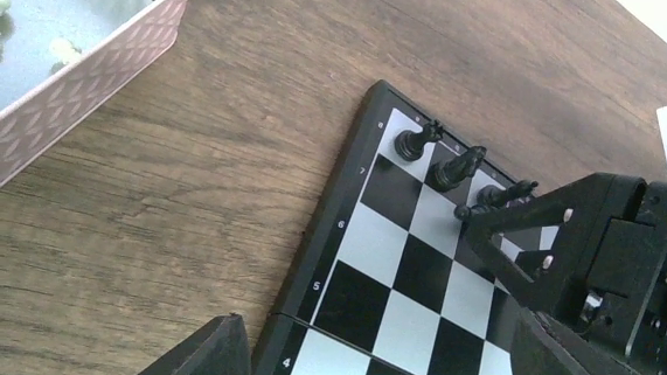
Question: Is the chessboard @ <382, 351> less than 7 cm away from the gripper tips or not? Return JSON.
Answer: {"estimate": false}

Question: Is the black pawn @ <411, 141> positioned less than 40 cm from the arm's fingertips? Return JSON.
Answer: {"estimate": true}

